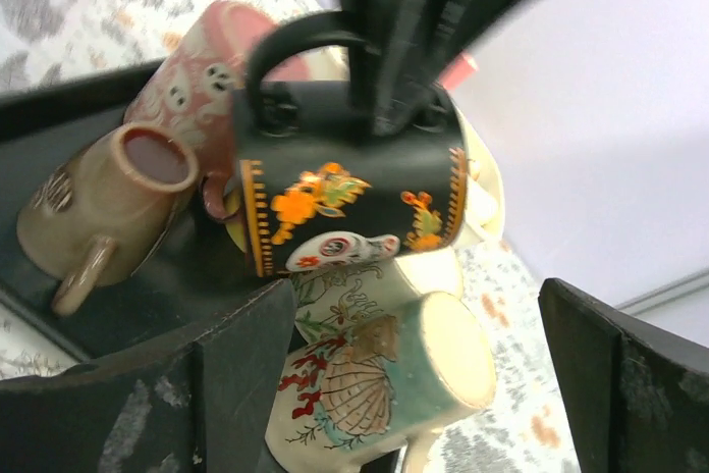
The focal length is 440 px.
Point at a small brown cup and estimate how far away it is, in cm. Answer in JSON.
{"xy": [98, 213], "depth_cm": 21.6}
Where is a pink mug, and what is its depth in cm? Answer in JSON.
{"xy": [181, 101], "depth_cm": 28.5}
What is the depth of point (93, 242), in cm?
22.2
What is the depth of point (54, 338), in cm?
20.8
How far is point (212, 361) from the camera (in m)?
0.09
